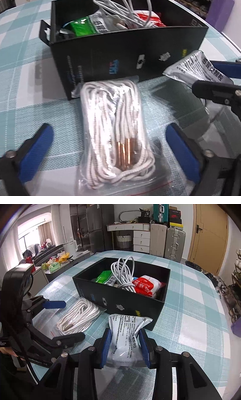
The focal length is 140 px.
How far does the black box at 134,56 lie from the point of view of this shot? 0.127 m
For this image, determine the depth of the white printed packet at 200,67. 0.141 m
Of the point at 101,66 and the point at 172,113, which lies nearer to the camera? the point at 101,66
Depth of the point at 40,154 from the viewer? 0.083 m
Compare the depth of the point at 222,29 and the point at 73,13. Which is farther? the point at 222,29
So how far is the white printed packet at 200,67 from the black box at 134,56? 0.082 m
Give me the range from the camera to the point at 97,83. 0.128 m
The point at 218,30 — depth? 1.055 m
